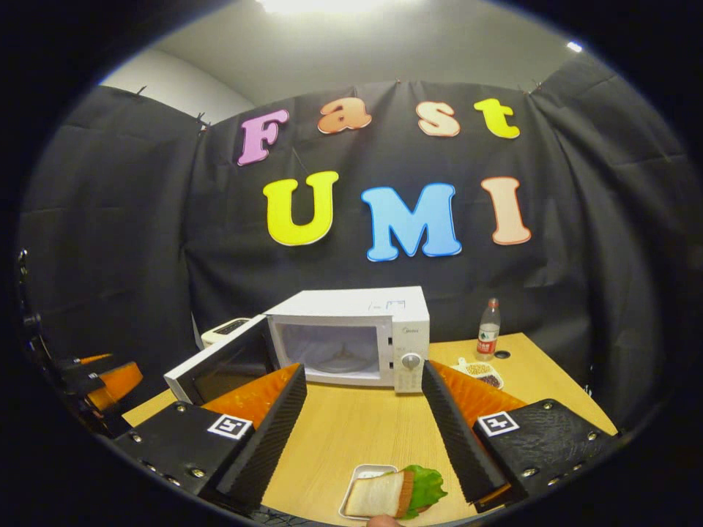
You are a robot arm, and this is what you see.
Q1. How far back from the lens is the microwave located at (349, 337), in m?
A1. 0.596 meters or so.

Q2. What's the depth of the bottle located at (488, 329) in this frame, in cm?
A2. Close to 56.9 centimeters.

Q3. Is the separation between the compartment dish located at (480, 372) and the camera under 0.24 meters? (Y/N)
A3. N

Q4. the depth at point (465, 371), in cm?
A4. It's about 51.4 centimeters away.

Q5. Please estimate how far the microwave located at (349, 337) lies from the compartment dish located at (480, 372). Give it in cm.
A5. Roughly 37.7 centimeters in a straight line.

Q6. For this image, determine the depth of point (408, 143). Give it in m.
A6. Somewhere near 0.793 meters.

